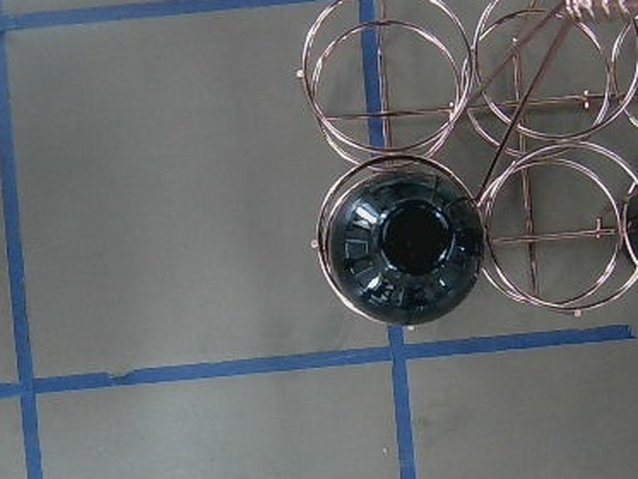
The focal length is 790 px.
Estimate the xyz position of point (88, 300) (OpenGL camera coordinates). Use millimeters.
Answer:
(-151, -40, -534)

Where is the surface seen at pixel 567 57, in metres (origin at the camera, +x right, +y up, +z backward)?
(0.161, 0.119, -0.510)

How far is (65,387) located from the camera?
53.3cm

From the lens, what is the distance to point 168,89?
535mm

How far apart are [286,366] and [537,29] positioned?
0.274 meters

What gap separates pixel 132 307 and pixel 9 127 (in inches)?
5.62

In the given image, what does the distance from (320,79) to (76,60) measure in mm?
160

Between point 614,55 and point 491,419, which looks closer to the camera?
point 614,55

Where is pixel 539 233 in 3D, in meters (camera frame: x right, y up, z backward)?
(0.144, 0.004, -0.507)

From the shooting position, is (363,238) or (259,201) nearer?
(363,238)

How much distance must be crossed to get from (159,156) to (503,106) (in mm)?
227

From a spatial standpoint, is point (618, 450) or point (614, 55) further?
point (618, 450)

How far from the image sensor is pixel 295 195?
0.524m

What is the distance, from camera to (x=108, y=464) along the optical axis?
0.528 m

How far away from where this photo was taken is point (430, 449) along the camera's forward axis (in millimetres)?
508

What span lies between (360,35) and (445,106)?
7.3 cm

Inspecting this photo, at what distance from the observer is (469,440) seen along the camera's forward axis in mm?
505

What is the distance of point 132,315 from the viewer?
531 mm

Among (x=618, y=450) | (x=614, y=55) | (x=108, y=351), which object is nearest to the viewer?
(x=614, y=55)

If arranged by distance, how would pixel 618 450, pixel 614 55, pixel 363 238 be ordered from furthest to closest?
pixel 618 450
pixel 614 55
pixel 363 238

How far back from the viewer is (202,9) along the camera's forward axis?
0.536m

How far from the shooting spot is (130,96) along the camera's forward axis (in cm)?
53.8

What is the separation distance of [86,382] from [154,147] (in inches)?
6.32
